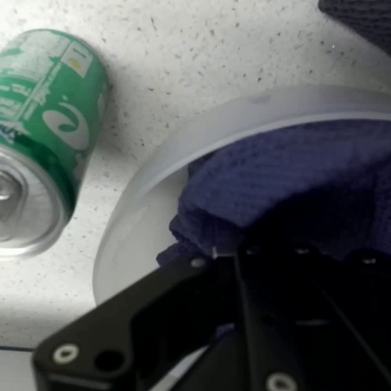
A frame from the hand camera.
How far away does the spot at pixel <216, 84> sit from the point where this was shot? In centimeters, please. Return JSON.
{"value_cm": 21.3}
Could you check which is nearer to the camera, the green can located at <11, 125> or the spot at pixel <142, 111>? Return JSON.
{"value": "green can located at <11, 125>"}
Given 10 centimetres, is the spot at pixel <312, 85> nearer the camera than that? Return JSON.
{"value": false}
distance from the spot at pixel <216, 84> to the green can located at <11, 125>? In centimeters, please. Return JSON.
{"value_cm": 12.0}
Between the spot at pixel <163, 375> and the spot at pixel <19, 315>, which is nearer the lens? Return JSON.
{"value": "spot at pixel <163, 375>"}
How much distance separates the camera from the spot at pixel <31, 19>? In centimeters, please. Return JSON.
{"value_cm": 19.0}
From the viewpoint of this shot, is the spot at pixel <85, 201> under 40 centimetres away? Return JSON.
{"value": true}
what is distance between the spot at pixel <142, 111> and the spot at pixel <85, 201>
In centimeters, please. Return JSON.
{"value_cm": 7.8}
